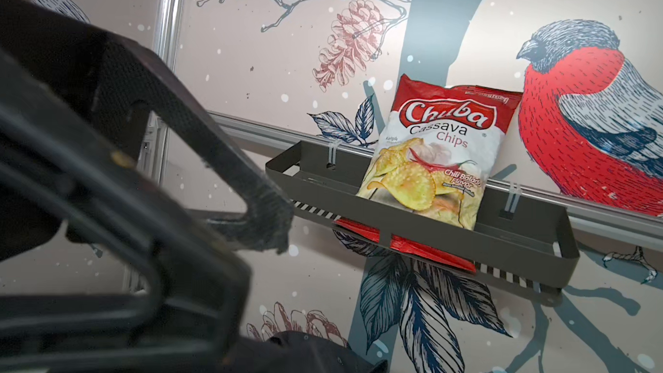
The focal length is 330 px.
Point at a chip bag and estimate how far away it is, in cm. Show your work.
Position in the image: (443, 134)
Opposite edges: (386, 125), (493, 164)
Span in the image = √((493 - 386)² + (164 - 125)²) = 114 px
True span ≈ 16.1 cm
Depth = focal length × true span / span in the image = 330 × 16.1 / 114 = 46.6 cm
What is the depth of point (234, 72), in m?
0.715
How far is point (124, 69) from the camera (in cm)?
10.5
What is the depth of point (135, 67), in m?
0.105
